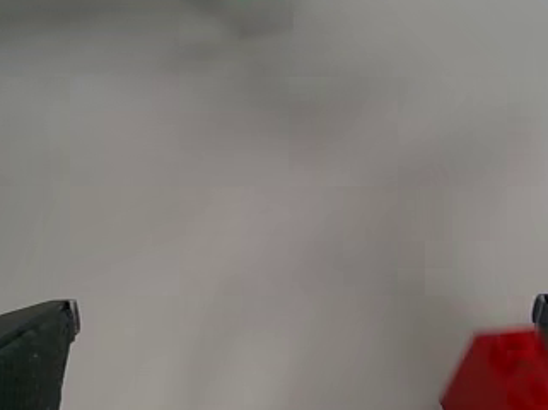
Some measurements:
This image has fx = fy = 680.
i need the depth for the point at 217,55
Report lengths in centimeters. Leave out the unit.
34.3
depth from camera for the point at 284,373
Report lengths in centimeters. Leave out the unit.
21.8
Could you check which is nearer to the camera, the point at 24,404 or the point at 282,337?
point at 24,404
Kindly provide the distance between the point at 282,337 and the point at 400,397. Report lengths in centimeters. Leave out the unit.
4.4
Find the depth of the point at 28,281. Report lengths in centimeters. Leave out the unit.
23.9
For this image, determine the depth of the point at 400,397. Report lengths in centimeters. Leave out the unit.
21.5
